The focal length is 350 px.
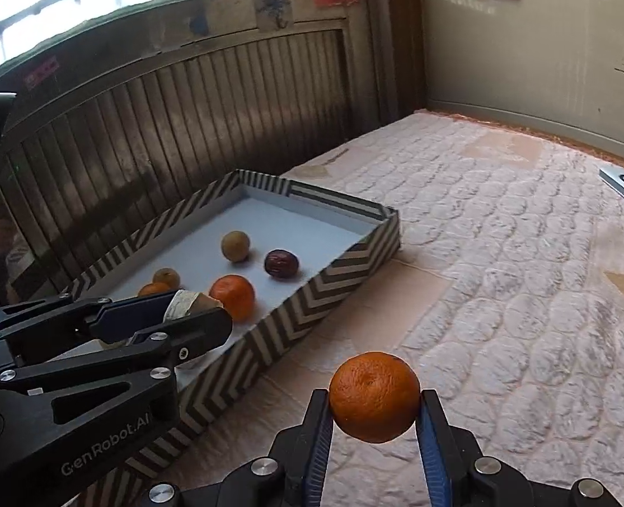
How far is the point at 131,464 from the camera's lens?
0.140 metres

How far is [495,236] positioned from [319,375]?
0.628ft

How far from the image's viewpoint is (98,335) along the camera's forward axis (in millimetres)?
139

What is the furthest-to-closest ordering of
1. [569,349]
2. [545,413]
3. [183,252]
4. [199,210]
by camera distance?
1. [199,210]
2. [183,252]
3. [569,349]
4. [545,413]

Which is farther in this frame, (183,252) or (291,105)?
(291,105)

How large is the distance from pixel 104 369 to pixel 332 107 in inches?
25.70

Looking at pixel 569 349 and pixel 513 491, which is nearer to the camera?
pixel 513 491

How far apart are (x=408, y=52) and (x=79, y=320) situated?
80.8 cm

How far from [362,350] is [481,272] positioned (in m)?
0.110

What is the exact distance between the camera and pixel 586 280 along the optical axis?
0.206 m

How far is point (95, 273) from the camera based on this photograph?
305mm

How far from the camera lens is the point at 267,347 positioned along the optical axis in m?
0.195

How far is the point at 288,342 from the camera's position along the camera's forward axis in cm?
20.8

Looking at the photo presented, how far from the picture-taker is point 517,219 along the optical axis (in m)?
0.282

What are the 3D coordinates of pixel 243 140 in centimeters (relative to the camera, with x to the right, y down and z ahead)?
(-11.5, -18.5, 53.3)

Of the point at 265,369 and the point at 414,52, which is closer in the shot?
the point at 265,369

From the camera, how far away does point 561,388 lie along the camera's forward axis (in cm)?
14.6

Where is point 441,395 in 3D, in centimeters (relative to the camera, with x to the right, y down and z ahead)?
(6.8, 7.6, 16.3)

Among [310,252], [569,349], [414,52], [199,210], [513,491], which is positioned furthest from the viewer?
[414,52]

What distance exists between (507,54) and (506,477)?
2.650ft

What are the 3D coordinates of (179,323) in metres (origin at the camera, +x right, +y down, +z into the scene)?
(-0.059, 0.028, 0.141)

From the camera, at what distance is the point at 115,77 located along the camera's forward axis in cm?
34.2

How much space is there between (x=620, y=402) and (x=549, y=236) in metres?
0.171
